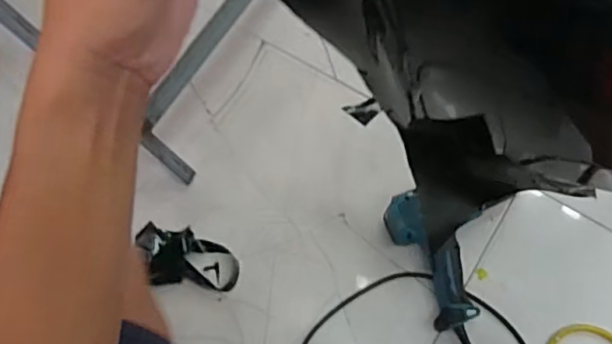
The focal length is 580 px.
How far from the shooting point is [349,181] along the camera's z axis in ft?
2.997

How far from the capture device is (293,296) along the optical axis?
85.2cm

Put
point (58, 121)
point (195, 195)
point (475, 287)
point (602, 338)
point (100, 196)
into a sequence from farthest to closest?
point (195, 195) > point (475, 287) > point (602, 338) > point (100, 196) > point (58, 121)

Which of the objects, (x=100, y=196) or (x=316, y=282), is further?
(x=316, y=282)

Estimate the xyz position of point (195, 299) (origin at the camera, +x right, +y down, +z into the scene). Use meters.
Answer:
(-0.159, 0.185, 0.860)

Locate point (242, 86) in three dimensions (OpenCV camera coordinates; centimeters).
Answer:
(-10.5, -14.3, 100.3)

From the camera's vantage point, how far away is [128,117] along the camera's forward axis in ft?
0.889

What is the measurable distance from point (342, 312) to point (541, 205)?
0.343m

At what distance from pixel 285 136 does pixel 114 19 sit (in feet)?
2.401

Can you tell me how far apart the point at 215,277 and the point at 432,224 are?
0.445m

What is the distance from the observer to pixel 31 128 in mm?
251

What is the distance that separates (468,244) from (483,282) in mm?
59

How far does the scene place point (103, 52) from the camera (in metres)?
0.241

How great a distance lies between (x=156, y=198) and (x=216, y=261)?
0.439 ft

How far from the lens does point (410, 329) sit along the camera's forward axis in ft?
2.684

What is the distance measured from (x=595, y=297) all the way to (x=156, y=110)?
27.30 inches

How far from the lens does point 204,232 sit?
89.6cm

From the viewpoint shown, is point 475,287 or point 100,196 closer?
point 100,196

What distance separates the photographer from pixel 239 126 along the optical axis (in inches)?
38.45

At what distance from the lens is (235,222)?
0.910 m

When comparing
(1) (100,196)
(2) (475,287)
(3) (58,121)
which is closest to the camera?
(3) (58,121)

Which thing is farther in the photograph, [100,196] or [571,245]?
[571,245]

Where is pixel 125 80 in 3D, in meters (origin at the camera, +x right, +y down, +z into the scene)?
(-0.076, -0.039, 0.258)
